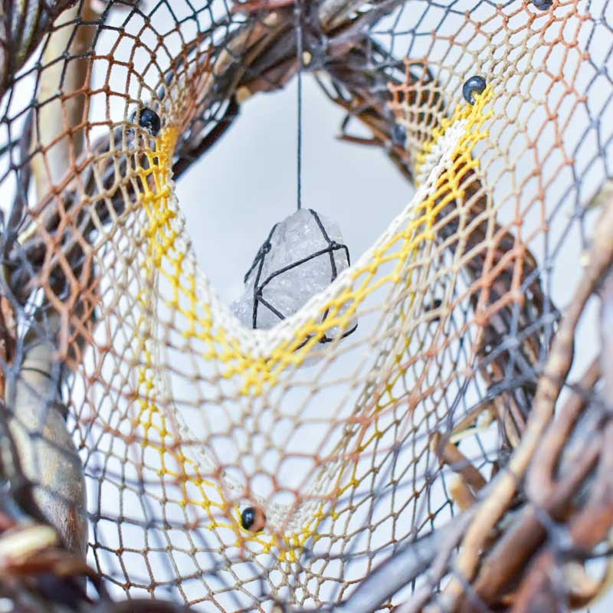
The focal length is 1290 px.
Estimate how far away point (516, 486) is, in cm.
24.2
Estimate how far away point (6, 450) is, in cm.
24.5
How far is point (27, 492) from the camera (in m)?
0.241
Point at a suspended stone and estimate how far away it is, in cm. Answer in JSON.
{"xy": [293, 270], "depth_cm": 36.6}
